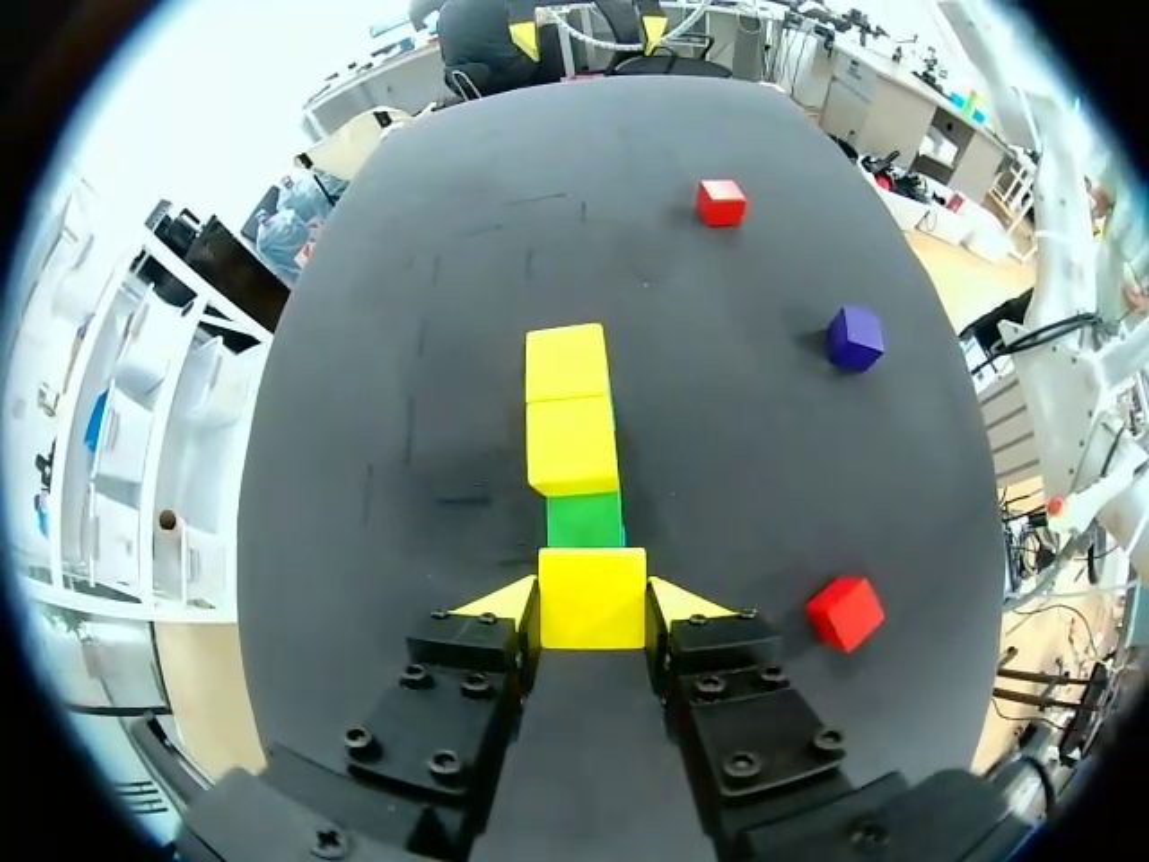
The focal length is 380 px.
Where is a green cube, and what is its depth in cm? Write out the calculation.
Pixel: (587, 519)
Edge pixels: (549, 523), (622, 519)
Span in pixels = √((622 − 549)² + (523 − 519)²) = 73 px
Actual span ≈ 3.0 cm
Depth = focal length × actual span / span in pixels = 380 × 3.0 / 73 = 15.6 cm
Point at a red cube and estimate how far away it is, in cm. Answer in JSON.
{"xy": [720, 196], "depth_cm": 23.9}
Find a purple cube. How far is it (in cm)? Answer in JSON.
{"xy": [855, 345], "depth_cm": 19.5}
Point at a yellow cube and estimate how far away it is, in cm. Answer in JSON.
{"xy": [593, 588], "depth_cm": 11.1}
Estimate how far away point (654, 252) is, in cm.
26.2
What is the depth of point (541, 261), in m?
0.271
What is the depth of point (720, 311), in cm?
24.1
